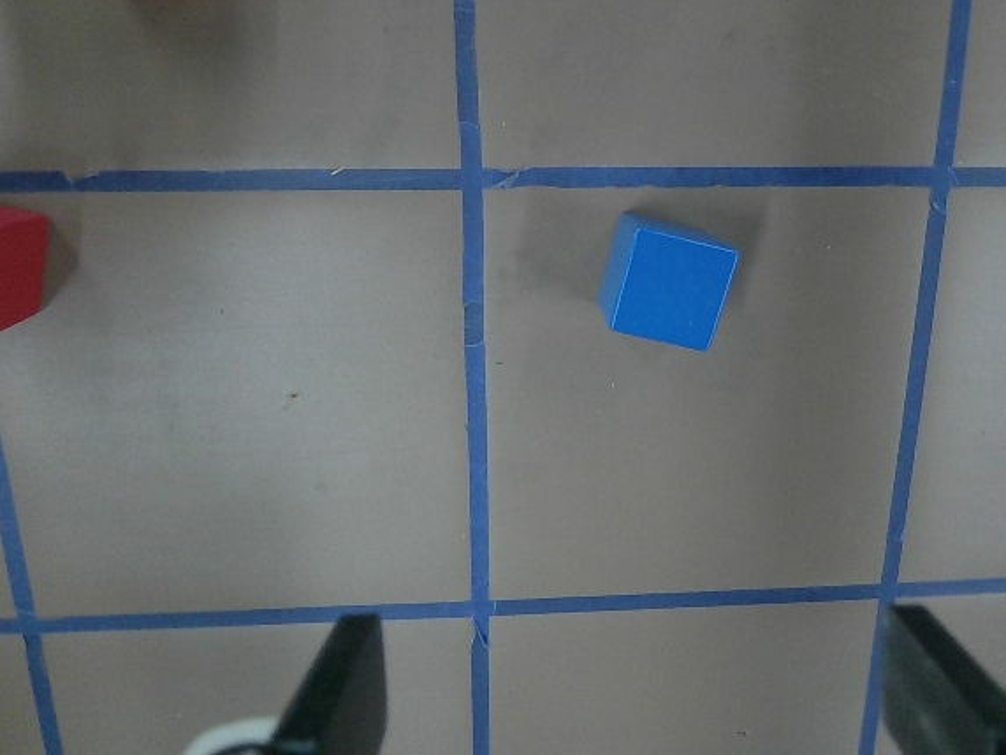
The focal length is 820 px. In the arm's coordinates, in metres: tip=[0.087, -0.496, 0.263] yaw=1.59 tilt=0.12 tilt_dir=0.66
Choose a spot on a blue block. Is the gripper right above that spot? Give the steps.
Blue block: at (670, 275)
Spot straight below the gripper: (552, 339)
Gap right in the picture ≈ 0.052 m
Gap up in the picture ≈ 0.039 m
Picture right, in the arm's axes = (cos(yaw), sin(yaw)) = (cos(1.59), sin(1.59)) = (-0.019, 1.000)
Picture up, in the arm's axes = (-sin(yaw), cos(yaw)) = (-1.000, -0.019)
Move = gap right × picture right + gap up × picture up = 0.052 × (-0.019, 1.000) + 0.039 × (-1.000, -0.019) = (-0.040, 0.051) m
New position = tip + move = (0.087, -0.496) + (-0.040, 0.051) = (0.047, -0.445) m
Distance to move = √((-0.040)² + 0.051²) = 0.065 m
Lined up (within 0.02 m)? 0.065 ≥ 0.02, so no
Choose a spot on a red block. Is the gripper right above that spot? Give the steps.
Red block: at (25, 231)
Spot straight below the gripper: (552, 339)
Gap right in the picture ≈ -0.238 m
Gap up in the picture ≈ 0.066 m
Picture right, in the arm's axes = (cos(yaw), sin(yaw)) = (cos(1.59), sin(1.59)) = (-0.019, 1.000)
Picture up, in the arm's axes = (-sin(yaw), cos(yaw)) = (-1.000, -0.019)
Move = gap right × picture right + gap up × picture up = -0.238 × (-0.019, 1.000) + 0.066 × (-1.000, -0.019) = (-0.061, -0.239) m
New position = tip + move = (0.087, -0.496) + (-0.061, -0.239) = (0.026, -0.735) m
Distance to move = √((-0.061)² + (-0.239)²) = 0.247 m
Lined up (within 0.02 m)? 0.247 ≥ 0.02, so no
